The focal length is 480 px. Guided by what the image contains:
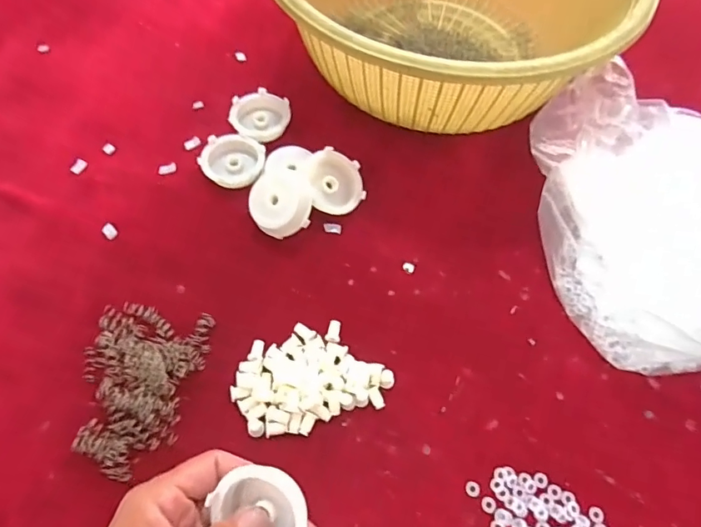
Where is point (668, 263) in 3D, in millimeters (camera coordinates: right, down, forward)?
(240, 0, 362)

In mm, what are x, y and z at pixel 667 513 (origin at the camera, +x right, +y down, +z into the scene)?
(219, 172, 333)

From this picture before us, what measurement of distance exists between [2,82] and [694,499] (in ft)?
2.363

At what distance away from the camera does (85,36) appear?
1.792 feet

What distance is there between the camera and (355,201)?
440mm

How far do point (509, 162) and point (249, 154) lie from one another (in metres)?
0.250

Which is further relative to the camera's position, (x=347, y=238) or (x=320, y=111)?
(x=320, y=111)

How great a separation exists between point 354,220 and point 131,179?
21.4cm

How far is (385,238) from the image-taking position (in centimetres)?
43.3

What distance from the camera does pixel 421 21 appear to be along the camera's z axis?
571mm

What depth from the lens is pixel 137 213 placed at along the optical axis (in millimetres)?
435

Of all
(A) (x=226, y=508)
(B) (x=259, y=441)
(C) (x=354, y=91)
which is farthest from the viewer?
(C) (x=354, y=91)

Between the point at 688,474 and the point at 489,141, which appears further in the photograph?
the point at 489,141

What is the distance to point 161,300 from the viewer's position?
0.394 meters

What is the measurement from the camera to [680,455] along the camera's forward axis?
35.2cm

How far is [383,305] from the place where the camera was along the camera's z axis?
0.400 meters

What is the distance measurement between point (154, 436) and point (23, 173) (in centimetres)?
28.8

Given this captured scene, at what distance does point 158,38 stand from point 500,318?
48.4 centimetres

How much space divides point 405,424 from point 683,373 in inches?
8.78

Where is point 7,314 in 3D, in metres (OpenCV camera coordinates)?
(-0.272, 0.041, 0.381)

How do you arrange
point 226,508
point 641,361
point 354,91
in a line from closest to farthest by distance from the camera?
point 226,508 → point 641,361 → point 354,91

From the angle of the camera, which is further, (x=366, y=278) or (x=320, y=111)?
(x=320, y=111)

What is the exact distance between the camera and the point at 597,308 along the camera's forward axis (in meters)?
0.397
